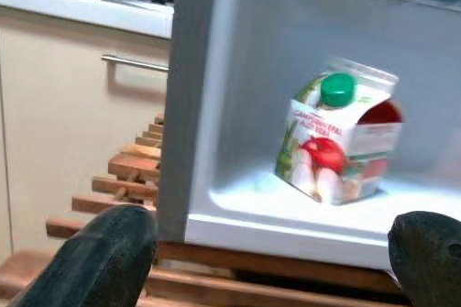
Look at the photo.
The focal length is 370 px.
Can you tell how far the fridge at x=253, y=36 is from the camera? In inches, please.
14.2 in
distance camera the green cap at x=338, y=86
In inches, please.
11.2 in
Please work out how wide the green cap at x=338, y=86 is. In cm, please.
2.6 cm
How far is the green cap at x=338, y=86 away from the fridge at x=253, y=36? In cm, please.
12.1 cm
